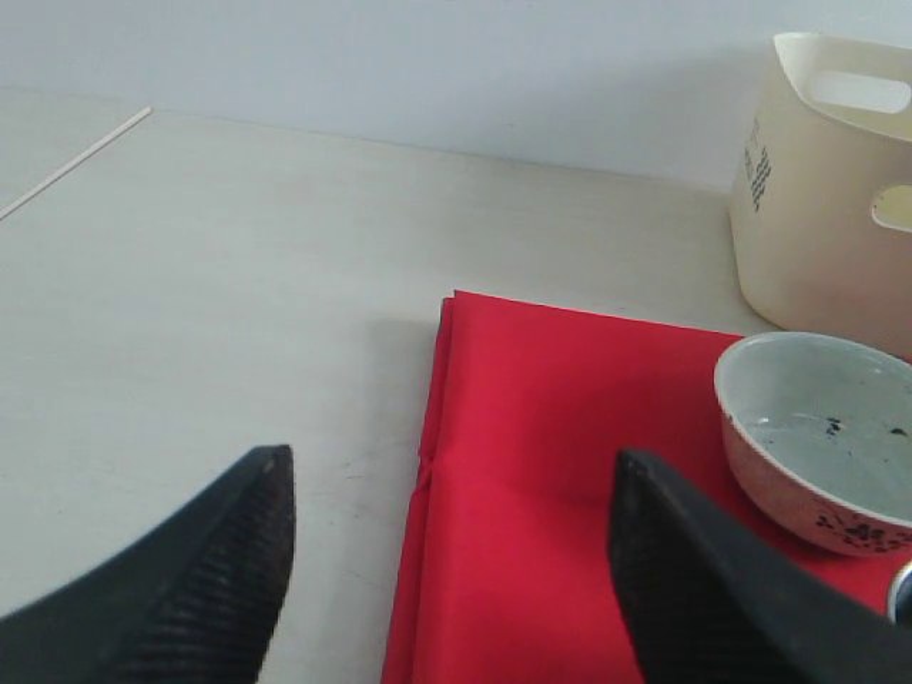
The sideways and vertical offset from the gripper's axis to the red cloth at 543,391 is 4.7 centimetres to the right and 10.1 centimetres down.
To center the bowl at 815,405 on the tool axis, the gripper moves 18.6 centimetres to the right and 10.2 centimetres down.
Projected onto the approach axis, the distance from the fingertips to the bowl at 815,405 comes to 22.5 centimetres.
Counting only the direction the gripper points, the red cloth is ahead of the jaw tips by 23.7 centimetres.
